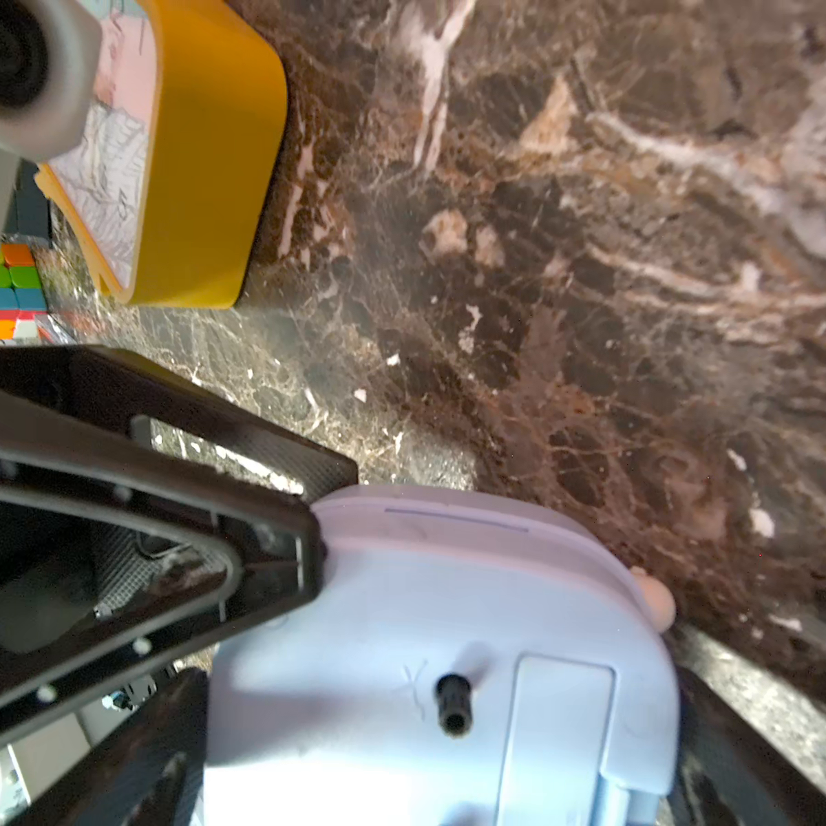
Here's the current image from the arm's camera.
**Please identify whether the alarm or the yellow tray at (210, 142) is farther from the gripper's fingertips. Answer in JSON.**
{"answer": "yellow tray"}

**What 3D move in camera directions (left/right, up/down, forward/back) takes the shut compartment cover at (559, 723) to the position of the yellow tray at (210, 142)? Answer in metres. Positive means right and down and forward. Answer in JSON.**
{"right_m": -0.093, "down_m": -0.133, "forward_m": 0.074}

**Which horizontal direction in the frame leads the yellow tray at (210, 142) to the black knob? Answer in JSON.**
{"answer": "right"}

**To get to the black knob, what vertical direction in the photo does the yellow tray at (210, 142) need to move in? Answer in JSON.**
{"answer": "down"}

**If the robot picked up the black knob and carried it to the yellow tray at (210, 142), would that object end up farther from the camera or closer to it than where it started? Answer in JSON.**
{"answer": "farther"}

